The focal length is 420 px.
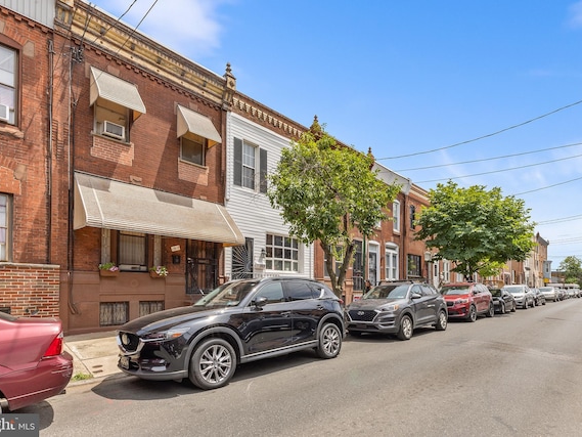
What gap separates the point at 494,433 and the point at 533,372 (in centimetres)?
373

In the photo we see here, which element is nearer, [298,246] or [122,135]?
[122,135]

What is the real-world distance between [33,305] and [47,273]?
756 millimetres

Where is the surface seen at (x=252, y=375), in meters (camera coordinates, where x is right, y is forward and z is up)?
(-0.67, 7.35, -2.71)

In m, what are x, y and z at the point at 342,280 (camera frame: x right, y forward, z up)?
(1.66, 13.73, -2.02)

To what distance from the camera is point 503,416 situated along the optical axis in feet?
17.0

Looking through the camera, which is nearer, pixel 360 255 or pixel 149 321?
pixel 149 321

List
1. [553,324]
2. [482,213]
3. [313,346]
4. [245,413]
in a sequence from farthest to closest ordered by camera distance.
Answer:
[482,213]
[553,324]
[313,346]
[245,413]

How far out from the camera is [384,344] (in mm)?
10764

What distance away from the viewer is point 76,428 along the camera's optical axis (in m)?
4.97

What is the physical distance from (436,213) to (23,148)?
65.1 ft

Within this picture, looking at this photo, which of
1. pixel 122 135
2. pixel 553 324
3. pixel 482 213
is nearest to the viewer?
pixel 122 135

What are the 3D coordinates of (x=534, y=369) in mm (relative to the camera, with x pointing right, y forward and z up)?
(4523, 7826, -2812)

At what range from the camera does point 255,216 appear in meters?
16.0

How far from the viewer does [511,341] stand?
1138cm

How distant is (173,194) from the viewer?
1305 cm

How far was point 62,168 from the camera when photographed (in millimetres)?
10578

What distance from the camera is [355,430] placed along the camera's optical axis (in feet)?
15.5

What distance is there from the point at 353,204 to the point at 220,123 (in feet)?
18.7

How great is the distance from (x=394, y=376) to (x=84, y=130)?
376 inches

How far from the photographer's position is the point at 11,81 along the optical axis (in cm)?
990

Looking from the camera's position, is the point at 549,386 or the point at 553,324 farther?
the point at 553,324

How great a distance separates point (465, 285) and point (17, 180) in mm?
16629
